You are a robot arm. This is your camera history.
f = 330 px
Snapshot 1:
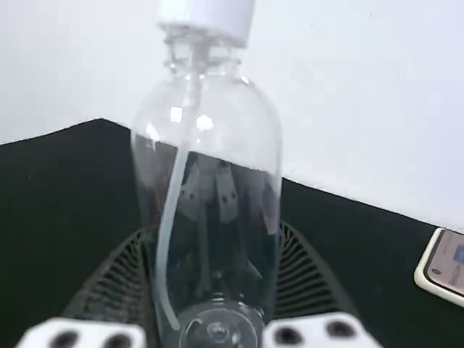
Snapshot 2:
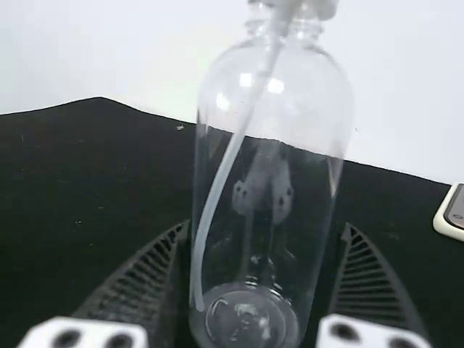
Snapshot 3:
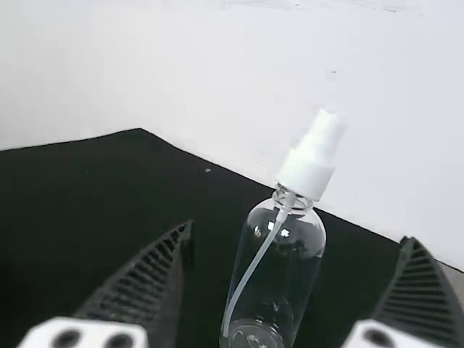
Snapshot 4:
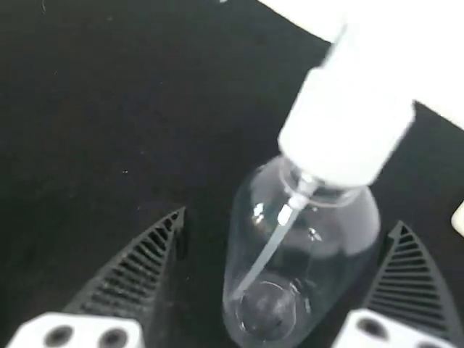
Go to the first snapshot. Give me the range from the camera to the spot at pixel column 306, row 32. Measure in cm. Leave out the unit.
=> 31.4
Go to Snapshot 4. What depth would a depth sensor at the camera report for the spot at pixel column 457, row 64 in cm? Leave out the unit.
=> 26.4
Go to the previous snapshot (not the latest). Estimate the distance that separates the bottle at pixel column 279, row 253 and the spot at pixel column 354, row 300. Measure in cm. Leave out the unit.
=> 15.1
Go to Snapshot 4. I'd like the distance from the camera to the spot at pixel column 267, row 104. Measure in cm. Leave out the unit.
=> 26.0
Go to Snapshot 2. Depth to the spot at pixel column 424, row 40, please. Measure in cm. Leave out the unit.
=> 26.8
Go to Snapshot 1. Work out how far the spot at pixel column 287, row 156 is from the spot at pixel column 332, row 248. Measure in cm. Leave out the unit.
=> 14.2
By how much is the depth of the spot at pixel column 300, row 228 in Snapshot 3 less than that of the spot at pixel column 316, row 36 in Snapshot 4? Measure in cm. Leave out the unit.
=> 16.9
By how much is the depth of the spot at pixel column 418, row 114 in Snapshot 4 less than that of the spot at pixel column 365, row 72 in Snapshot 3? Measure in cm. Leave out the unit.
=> 7.1
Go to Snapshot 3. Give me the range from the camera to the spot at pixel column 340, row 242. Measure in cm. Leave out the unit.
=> 33.3
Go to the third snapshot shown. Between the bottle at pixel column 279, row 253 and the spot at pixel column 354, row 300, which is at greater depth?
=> spot at pixel column 354, row 300
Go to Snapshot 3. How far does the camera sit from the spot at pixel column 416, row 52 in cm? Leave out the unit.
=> 31.5
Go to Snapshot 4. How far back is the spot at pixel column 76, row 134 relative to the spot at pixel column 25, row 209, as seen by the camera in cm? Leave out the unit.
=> 3.4
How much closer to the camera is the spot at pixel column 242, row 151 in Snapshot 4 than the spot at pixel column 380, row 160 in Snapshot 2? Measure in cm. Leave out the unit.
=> 8.5
